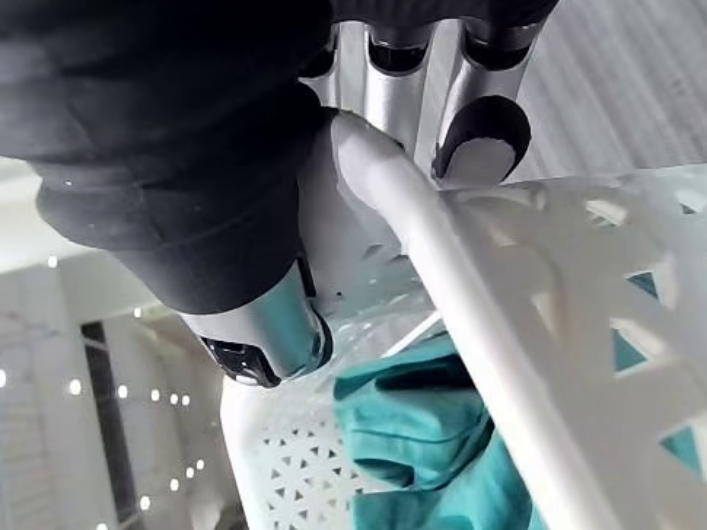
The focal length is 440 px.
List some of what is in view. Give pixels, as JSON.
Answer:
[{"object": "teal garment", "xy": [432, 468]}]

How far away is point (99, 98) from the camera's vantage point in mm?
48

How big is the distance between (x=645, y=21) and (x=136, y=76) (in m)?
0.904

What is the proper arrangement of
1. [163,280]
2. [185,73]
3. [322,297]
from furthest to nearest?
[322,297] → [163,280] → [185,73]

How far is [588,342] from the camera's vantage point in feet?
0.249

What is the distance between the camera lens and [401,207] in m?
0.074

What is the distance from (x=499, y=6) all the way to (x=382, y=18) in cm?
2.3

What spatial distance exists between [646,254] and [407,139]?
78mm

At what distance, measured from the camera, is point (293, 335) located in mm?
96

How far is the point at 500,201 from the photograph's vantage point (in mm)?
85

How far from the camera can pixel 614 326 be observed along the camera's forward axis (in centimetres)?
8.1

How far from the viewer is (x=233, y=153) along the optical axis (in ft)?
0.197

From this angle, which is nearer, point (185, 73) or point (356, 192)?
point (185, 73)

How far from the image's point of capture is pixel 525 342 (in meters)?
0.068

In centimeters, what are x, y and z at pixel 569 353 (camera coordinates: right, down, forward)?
(3.4, 1.4, 7.3)

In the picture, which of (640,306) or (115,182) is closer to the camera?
(115,182)

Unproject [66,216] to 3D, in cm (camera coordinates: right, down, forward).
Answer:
(-4.3, -0.7, 6.3)
